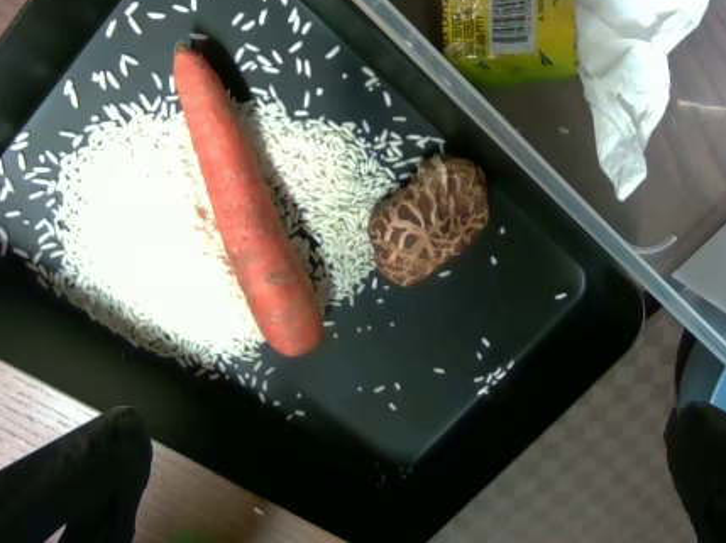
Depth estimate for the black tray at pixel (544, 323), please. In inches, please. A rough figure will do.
12 in.
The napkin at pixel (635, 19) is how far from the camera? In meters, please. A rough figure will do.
0.23 m.
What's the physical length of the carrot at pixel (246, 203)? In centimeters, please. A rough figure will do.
13 cm.
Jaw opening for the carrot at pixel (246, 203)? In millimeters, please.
24 mm.
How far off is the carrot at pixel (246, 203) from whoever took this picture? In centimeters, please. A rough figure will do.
22 cm.
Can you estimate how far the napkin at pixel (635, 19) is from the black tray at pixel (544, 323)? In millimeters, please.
154 mm.
